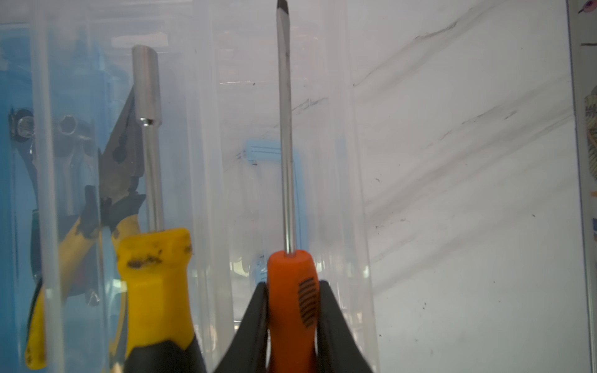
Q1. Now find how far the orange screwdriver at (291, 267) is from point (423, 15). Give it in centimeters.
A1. 28.0

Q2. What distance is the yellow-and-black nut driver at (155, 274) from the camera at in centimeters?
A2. 7.8

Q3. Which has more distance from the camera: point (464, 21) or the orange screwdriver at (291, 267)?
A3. point (464, 21)

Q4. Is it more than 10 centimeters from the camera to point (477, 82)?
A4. yes

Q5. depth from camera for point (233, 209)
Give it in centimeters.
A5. 21.0

